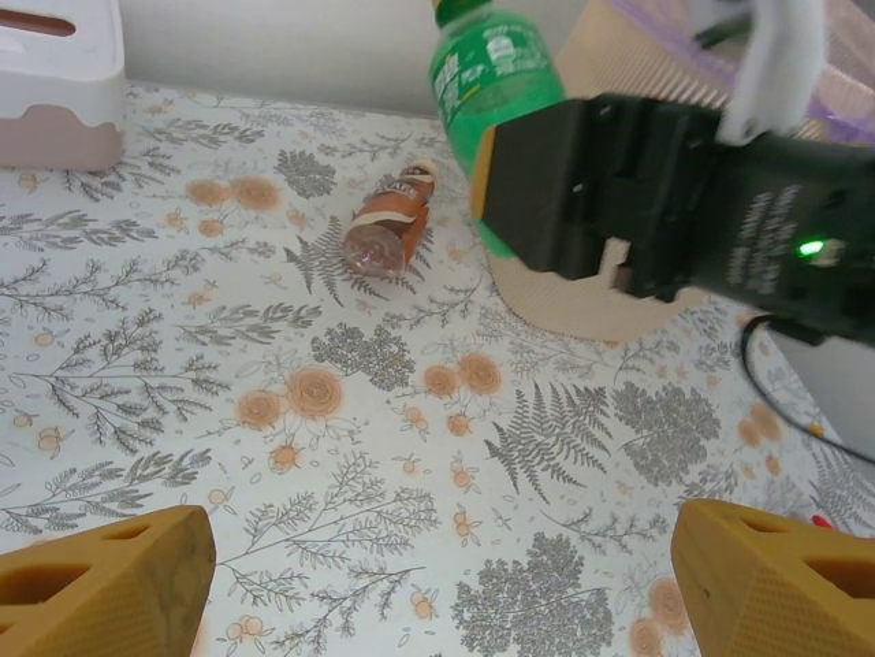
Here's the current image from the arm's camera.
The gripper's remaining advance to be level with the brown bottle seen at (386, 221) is 35.4 centimetres.
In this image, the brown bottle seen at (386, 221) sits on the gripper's left.
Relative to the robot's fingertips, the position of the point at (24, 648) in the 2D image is lower.
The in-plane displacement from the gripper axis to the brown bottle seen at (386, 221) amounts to 4.2 centimetres left and 3.4 centimetres down.
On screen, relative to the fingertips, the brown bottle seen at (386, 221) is higher.
